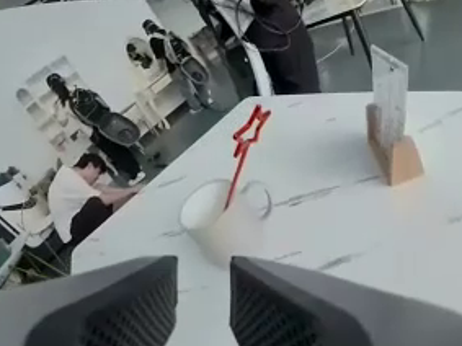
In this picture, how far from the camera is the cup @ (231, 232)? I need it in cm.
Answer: 27.6 cm
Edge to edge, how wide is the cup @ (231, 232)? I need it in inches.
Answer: 4.2 in
